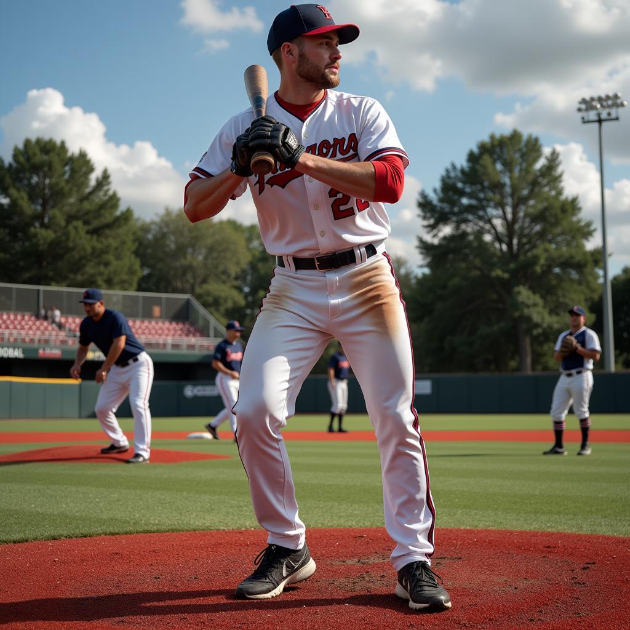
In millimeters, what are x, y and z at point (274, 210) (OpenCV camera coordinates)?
(-186, -483, 3432)

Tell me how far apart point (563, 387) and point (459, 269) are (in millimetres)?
38644

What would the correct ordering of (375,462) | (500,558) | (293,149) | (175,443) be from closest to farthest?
(293,149) < (500,558) < (375,462) < (175,443)

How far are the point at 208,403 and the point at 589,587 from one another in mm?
28450

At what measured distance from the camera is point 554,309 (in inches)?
1852

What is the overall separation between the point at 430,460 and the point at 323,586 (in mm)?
7057

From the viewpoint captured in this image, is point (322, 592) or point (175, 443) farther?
point (175, 443)

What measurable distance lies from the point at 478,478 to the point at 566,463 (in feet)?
7.01

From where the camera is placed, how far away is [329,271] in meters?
3.39

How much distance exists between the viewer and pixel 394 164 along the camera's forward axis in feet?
10.6

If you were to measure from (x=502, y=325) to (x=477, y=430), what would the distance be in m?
28.0

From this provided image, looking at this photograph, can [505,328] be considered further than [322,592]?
Yes

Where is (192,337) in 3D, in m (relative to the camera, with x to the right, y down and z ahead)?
(-6.54, 1.20, 39.69)

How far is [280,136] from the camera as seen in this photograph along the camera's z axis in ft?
9.59

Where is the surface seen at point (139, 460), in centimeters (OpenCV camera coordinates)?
(-219, 181, 929)

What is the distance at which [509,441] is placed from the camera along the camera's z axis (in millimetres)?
14844

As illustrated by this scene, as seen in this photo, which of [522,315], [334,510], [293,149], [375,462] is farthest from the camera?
[522,315]

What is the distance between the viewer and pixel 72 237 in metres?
49.7

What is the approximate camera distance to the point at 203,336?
4031 cm

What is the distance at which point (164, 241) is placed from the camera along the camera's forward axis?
61.8 metres

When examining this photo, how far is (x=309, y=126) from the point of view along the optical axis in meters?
3.45

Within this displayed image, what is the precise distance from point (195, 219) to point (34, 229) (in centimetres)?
4887

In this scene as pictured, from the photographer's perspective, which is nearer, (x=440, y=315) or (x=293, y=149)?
(x=293, y=149)
